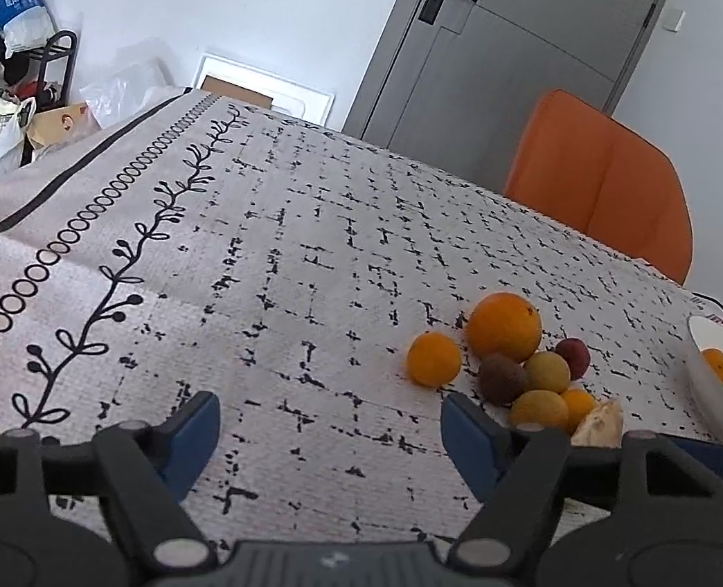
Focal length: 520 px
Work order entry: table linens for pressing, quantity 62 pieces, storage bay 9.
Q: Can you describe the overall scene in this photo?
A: A gripper reaches over a table covered with a pale cloth that has black markings and a leafy vine design. A small cluster of fruit-like items sits on the right side of the table. Behind it are an orange chair, a grey door and some bags in the corner.
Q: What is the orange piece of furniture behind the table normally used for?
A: Sitting on
Q: What distance is point (415, 241) from the camera at? [meters] Roughly is fine. Tell me briefly.
A: The distance between the lens and point (415, 241) is 0.36 m.
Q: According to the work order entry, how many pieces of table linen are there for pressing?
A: There are 62 pieces of table linen for pressing.
Q: Find the depth of the bowl near (712, 392). [meters] Roughly is fine. Answer in a sentence.
A: From the lens, the bowl near (712, 392) is about 0.31 m away.
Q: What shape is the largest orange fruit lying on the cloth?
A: It is round, like a ball.
Q: When you look at this photo, can you tell me which of the two, point (588, 366) or point (636, 363), is positioned farther away from the camera that took it? Answer in a sentence.
A: From the camera's viewpoint, the farther of point (588, 366) and point (636, 363) is point (636, 363).
